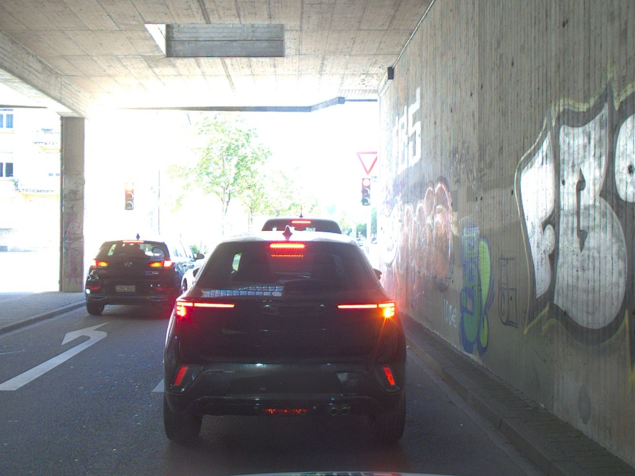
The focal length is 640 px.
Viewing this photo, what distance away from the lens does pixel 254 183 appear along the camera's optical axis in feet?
202

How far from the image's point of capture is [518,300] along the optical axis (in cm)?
630

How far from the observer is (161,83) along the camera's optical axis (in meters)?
14.6

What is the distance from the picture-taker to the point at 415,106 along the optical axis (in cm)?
1130

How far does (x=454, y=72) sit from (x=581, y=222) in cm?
428

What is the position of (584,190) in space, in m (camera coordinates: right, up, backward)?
(2.03, 0.34, -4.87)

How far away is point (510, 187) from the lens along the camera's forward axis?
6.51 metres

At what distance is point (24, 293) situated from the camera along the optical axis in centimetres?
1603

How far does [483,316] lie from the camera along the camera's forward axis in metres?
7.42

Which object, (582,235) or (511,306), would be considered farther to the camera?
(511,306)

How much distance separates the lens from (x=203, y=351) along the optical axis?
170 inches

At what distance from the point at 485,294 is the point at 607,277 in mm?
2782

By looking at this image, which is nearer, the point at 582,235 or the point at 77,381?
the point at 582,235

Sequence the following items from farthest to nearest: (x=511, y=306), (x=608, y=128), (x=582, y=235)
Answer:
(x=511, y=306), (x=582, y=235), (x=608, y=128)

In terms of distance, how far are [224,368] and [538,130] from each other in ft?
11.4

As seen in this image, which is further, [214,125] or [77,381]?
[214,125]

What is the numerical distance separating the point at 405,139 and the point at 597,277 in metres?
7.77

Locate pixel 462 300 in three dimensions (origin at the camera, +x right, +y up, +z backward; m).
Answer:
(1.88, -0.78, -8.34)

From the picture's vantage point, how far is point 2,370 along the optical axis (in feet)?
23.2

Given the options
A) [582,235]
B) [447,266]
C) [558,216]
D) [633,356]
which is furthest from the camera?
[447,266]

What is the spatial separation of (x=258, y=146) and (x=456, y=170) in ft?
163

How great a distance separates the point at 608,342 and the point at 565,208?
1.16 meters

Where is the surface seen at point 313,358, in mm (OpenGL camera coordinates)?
(-24, -769, -4291)
